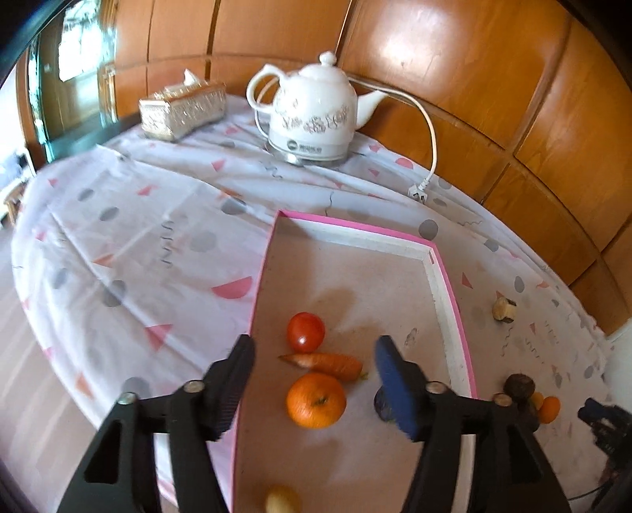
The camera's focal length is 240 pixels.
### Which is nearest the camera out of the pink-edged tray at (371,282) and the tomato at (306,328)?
tomato

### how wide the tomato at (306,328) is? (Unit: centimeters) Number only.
2.8

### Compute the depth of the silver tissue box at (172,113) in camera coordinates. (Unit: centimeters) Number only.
32.3

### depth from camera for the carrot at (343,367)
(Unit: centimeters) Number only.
16.6

